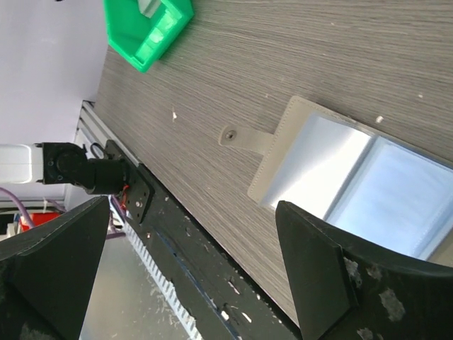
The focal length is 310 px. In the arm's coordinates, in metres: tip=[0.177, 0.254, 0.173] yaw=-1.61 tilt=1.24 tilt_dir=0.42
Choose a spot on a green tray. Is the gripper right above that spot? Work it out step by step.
Green tray: pixel (152, 32)
Going straight down, the gripper lands at: (339, 209)
Offset right in the picture ≈ -0.223 m
Offset up in the picture ≈ 0.240 m
Picture right, in the arm's axes = (cos(yaw), sin(yaw)) = (cos(-1.61), sin(-1.61)) = (-0.039, -0.999)
Picture up, in the arm's axes = (-sin(yaw), cos(yaw)) = (0.999, -0.039)
Move = offset right × picture right + offset up × picture up = -0.223 × (-0.039, -0.999) + 0.240 × (0.999, -0.039) = (0.248, 0.213) m
Goal = tip + move = (0.177, 0.254) + (0.248, 0.213) = (0.425, 0.467) m
Length of the move = √(0.248² + 0.213²) = 0.327 m
Lined up (within 0.02 m)? 0.327 ≥ 0.02, so no
